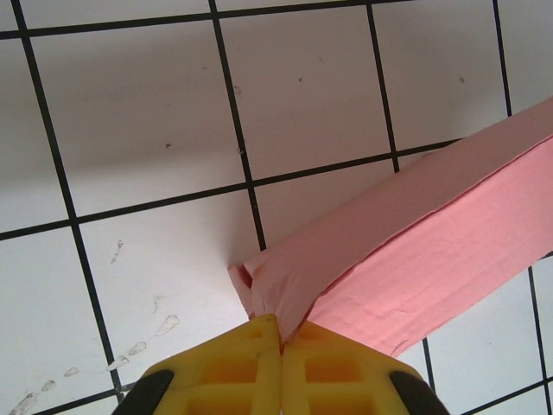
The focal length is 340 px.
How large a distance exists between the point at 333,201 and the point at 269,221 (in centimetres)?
4.4

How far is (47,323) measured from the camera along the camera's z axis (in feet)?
0.606

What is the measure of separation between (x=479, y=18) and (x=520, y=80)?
0.182ft

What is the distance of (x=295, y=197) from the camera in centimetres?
21.4

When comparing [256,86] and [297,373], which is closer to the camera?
[297,373]

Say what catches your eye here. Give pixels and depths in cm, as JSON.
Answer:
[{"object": "paper box", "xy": [415, 259], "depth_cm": 12.8}]

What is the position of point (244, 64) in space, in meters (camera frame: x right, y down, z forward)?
(-0.018, -0.086, 0.203)

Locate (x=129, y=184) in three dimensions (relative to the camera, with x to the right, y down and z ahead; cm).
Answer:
(-8.2, -1.4, 19.1)

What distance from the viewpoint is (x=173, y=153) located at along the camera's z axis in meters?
0.196

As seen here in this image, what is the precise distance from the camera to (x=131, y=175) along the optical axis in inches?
7.52

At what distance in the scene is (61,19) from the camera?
179 millimetres

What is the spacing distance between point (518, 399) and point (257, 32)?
0.327m

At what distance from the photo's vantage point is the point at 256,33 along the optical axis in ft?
0.667

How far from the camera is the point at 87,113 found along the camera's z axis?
18.4 centimetres

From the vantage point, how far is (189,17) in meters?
0.194

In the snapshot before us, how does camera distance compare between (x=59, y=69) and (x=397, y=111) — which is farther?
(x=397, y=111)

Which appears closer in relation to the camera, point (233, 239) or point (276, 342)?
point (276, 342)

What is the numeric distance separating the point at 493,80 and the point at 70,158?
28.3 cm
